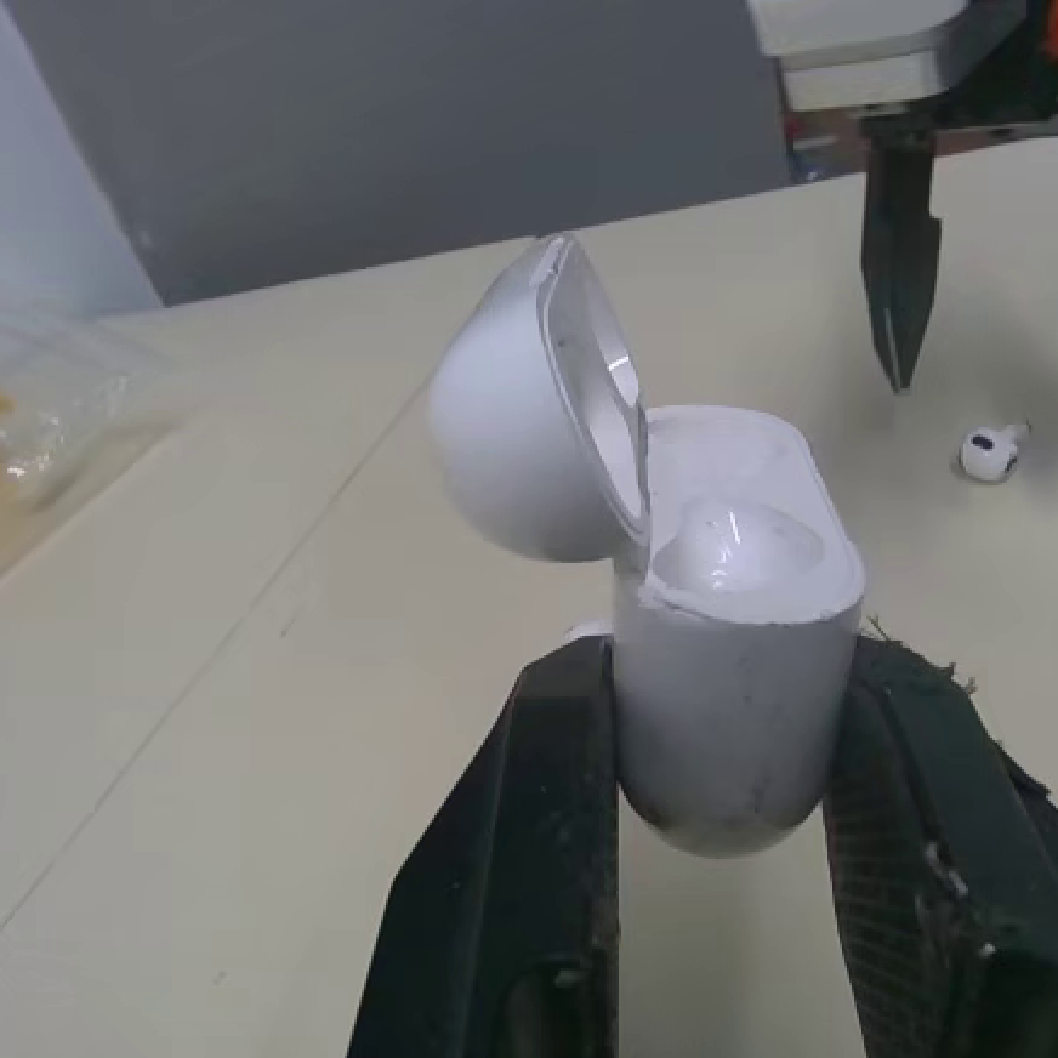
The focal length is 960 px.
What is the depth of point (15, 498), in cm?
45.3
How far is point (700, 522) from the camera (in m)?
0.082
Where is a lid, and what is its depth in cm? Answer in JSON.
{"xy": [520, 406], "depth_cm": 6.8}
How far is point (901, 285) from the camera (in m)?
0.267
